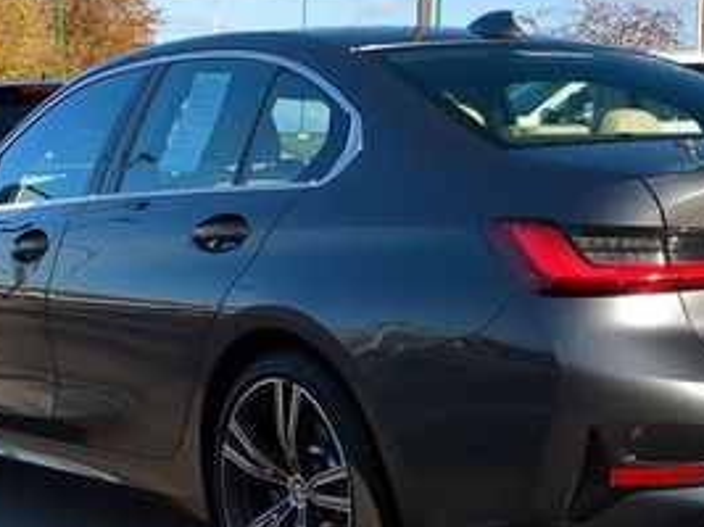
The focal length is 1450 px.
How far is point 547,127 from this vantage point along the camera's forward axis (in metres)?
3.84

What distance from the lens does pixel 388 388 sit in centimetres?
353

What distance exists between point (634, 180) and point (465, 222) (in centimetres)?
42

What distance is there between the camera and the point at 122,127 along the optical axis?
189 inches

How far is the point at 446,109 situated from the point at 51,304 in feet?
5.38

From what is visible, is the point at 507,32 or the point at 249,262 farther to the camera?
the point at 507,32

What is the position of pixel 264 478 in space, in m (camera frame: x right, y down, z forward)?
(-0.24, 0.59, 4.01)

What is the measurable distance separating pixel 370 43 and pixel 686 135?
0.97 metres

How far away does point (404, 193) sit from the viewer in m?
3.66

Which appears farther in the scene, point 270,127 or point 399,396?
point 270,127

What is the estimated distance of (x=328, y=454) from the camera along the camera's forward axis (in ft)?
12.5

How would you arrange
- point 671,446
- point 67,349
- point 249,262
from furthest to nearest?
point 67,349, point 249,262, point 671,446

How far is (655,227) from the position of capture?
326cm

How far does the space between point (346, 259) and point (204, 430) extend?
0.81 meters

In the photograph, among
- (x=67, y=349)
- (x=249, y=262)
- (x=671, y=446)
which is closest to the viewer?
(x=671, y=446)

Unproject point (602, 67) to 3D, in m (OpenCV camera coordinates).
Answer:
(0.77, -0.60, 4.46)

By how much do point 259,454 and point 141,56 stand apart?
62.5 inches

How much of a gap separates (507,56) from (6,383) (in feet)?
6.82

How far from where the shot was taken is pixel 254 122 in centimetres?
428

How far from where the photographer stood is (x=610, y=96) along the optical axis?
167 inches

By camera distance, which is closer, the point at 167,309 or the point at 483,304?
the point at 483,304

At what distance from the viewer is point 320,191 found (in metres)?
3.89

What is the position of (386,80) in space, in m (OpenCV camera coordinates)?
(0.09, -0.50, 3.97)
